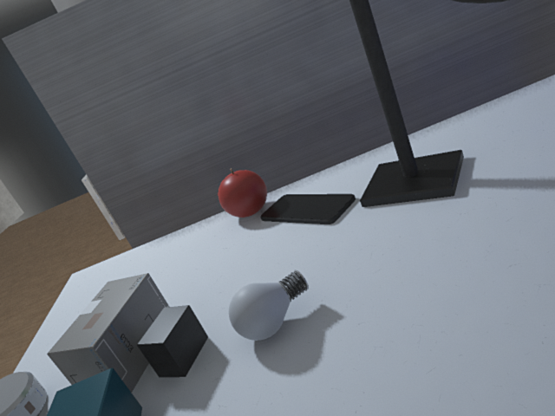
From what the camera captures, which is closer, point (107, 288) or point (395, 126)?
point (107, 288)

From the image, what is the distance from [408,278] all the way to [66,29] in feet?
2.935

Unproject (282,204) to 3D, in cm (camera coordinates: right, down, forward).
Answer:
(0.8, -0.6, 74.9)

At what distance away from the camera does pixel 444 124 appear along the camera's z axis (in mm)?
796

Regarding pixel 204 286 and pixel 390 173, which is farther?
pixel 390 173

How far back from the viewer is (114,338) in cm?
49.0

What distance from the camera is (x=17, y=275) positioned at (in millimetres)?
3709

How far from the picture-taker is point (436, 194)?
0.593 meters

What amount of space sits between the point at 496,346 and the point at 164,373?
32.5cm

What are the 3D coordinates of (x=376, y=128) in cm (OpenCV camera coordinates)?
(24.2, -19.4, 113.4)

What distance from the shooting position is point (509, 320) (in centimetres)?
38.7

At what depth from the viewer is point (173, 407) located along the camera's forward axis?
452mm

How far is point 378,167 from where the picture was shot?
2.331ft

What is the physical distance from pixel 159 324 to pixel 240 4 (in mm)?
754

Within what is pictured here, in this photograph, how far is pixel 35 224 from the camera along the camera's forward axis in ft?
16.202

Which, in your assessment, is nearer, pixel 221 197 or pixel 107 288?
pixel 107 288

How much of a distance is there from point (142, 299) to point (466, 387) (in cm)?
35.8
